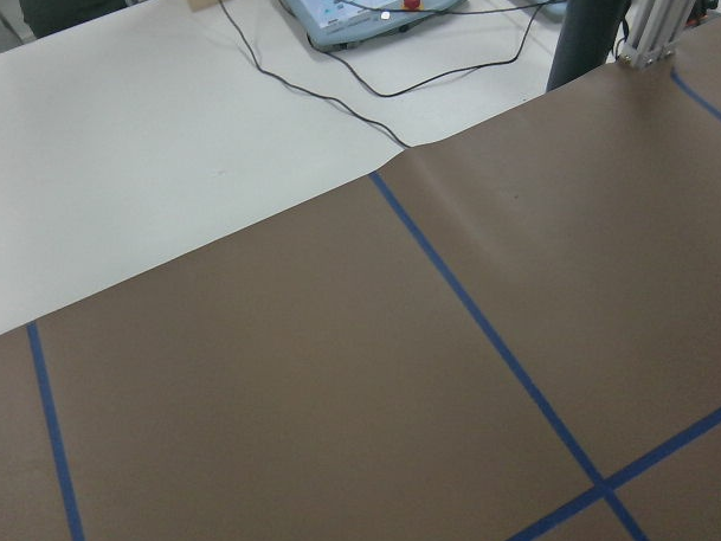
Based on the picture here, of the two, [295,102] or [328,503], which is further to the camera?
[295,102]

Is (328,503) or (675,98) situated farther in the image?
(675,98)

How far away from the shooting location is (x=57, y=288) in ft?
2.35

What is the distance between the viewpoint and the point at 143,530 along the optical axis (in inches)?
18.00

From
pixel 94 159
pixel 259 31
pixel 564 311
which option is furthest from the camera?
pixel 259 31

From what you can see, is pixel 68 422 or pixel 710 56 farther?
pixel 710 56

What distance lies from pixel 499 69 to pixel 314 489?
27.43 inches

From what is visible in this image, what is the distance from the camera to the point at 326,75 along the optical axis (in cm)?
89.7

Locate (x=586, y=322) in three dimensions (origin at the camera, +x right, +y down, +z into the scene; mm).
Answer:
(216, 50, 524)

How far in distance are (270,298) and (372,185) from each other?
17.8cm

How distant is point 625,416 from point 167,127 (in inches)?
29.26

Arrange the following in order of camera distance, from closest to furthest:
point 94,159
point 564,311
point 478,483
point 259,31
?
point 478,483
point 564,311
point 94,159
point 259,31

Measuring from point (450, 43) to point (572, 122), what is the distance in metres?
0.34

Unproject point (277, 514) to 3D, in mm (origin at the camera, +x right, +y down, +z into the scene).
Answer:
(-69, 202, 456)

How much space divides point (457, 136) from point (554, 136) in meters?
0.11

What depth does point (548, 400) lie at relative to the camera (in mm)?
487

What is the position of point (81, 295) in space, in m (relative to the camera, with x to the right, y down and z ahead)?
(-0.357, 0.032, 0.707)

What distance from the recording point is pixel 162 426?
1.650ft

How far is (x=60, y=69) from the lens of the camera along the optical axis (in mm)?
958

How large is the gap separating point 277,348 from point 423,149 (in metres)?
0.29

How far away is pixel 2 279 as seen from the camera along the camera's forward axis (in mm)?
728

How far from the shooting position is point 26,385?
534 millimetres

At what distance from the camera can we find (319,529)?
44.7 centimetres
